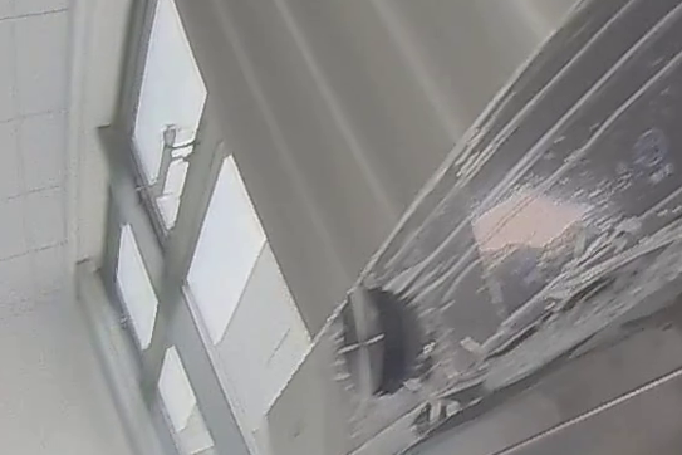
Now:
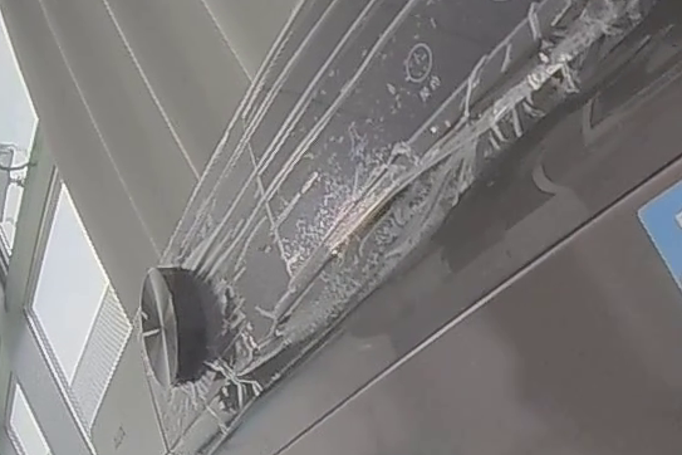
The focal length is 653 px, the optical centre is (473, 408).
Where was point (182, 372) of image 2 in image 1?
[379, 385]
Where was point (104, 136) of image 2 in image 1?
[274, 126]
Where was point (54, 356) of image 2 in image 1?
[204, 319]
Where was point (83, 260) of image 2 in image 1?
[243, 235]
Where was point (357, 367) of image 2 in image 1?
[557, 406]
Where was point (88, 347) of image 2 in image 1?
[238, 312]
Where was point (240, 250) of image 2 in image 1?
[449, 285]
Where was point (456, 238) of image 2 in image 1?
[671, 310]
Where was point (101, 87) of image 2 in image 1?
[271, 78]
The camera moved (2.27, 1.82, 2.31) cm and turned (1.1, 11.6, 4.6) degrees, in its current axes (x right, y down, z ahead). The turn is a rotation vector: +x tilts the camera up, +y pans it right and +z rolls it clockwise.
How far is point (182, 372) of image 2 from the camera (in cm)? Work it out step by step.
In image 1: (379, 385)
Lens distortion: too large to triangulate
Estimated depth ≈ 28.9 cm
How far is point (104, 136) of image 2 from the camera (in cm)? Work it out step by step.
In image 1: (274, 126)
Lens distortion: too large to triangulate
Estimated depth ≈ 103.3 cm
